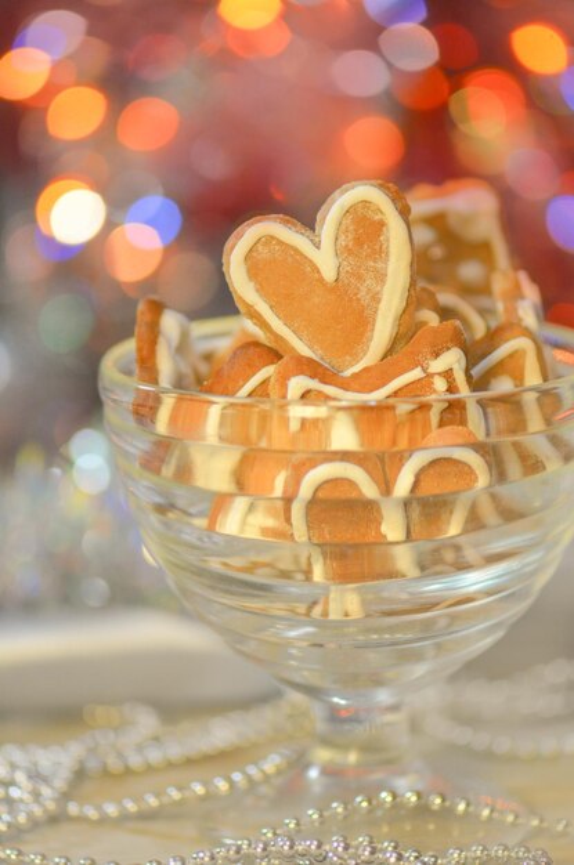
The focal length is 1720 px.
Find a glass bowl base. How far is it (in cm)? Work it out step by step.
Position in the image: (374, 806)
Opposite edges: (208, 806), (520, 809)
Size in the image = √((520 - 208)² + (809 - 806)²) = 312 px
Real size ≈ 7.6 cm
Distance = focal length · real size / size in the image = 1720 · 7.6 / 312 = 41.9 cm
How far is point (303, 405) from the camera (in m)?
0.362
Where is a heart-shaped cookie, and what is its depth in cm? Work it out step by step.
Position in the image: (329, 278)
Opposite edges: (234, 296), (412, 261)
Size in the image = √((412 - 234)² + (296 - 261)²) = 181 px
Real size ≈ 4.0 cm
Distance = focal length · real size / size in the image = 1720 · 4.0 / 181 = 38.0 cm
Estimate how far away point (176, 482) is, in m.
0.385
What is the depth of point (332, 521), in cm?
36.3
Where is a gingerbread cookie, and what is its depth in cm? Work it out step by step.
Position in the image: (381, 383)
Opposite edges: (275, 424), (466, 377)
Size in the image = √((466 - 275)² + (424 - 377)²) = 197 px
Real size ≈ 4.2 cm
Distance = focal length · real size / size in the image = 1720 · 4.2 / 197 = 36.7 cm
